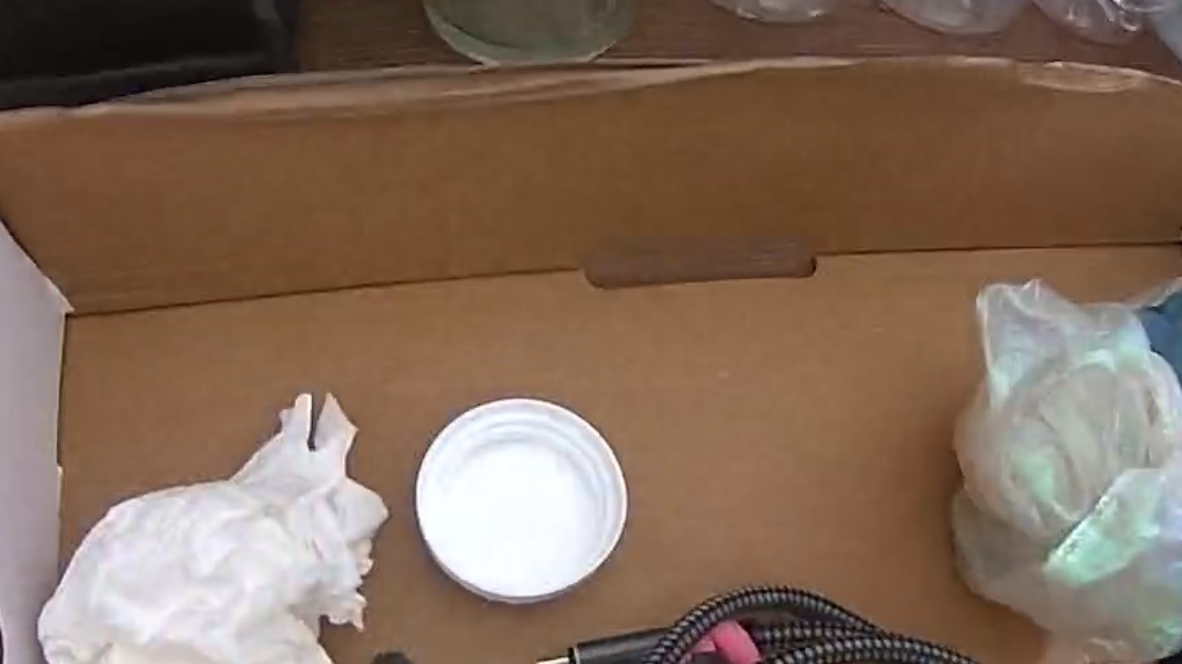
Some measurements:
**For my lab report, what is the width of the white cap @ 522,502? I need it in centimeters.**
4.2

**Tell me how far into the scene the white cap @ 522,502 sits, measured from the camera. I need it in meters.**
0.202

